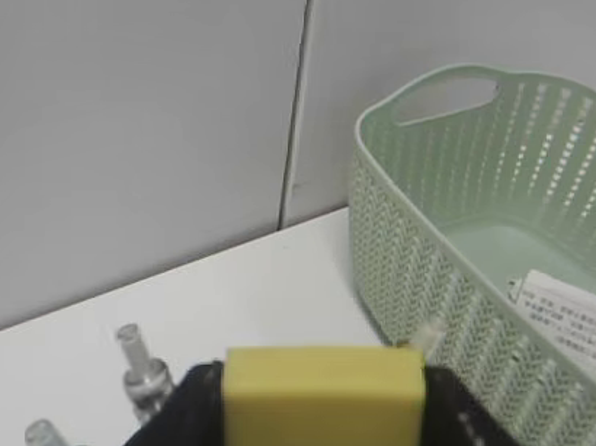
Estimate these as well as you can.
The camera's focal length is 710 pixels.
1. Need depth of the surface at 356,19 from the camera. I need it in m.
0.332
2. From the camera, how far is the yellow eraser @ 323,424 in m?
0.106
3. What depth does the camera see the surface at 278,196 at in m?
0.379
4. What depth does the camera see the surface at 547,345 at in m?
0.226
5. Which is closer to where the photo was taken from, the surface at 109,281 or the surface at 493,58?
surface at 109,281
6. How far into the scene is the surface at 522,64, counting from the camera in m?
0.432
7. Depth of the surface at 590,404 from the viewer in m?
0.219
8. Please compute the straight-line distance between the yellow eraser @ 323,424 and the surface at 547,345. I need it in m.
0.141
